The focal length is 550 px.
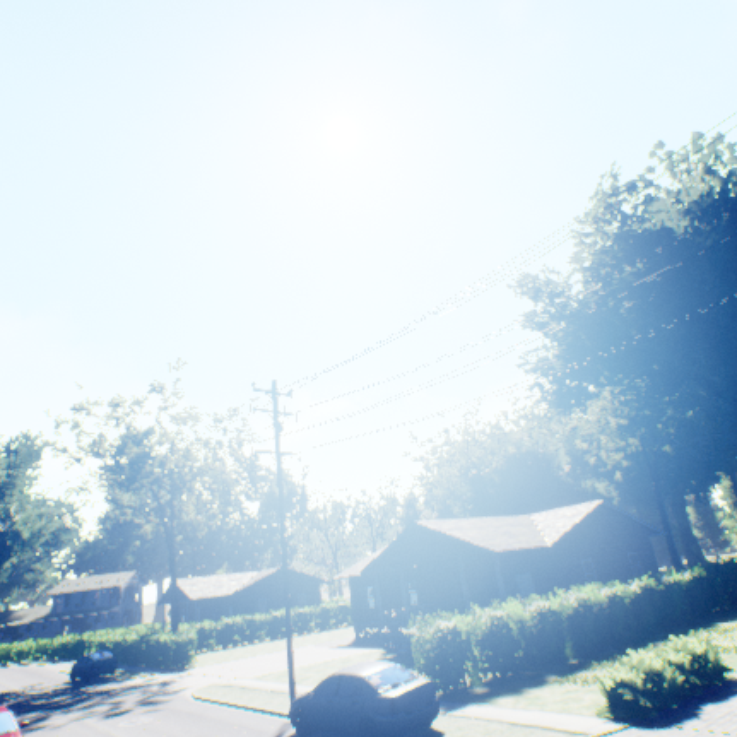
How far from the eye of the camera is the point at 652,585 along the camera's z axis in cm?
2800

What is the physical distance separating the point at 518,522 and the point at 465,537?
24.3 feet

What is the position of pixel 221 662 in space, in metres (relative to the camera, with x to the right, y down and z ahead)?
(-10.15, 20.10, 38.66)

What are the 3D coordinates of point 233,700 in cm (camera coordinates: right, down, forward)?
(-550, 1339, 2291)

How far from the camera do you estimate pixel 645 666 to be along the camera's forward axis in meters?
15.2

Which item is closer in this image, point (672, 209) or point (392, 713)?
point (392, 713)

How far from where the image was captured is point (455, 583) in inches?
1439

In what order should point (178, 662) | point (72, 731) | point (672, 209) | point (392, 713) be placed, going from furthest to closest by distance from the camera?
point (672, 209) > point (178, 662) > point (72, 731) > point (392, 713)

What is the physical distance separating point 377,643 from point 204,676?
37.4 feet

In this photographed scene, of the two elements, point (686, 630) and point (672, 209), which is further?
point (672, 209)

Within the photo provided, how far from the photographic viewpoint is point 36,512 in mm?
60000

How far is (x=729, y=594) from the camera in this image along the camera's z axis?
110 ft

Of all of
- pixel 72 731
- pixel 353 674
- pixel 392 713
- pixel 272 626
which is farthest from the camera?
pixel 272 626

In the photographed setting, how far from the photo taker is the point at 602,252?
46.9 metres

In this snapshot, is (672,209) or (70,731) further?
(672,209)

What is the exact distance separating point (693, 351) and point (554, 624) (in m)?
25.4

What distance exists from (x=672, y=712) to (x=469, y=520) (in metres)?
20.1

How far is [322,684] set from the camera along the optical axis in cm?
1620

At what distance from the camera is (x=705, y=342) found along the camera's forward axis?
38.3 m

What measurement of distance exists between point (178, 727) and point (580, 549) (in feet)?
74.8

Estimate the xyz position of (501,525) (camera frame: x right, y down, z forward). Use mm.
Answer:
(7990, 9358, 33644)

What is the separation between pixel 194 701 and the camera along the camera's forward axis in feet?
80.3

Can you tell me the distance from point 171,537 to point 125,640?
8.50 meters
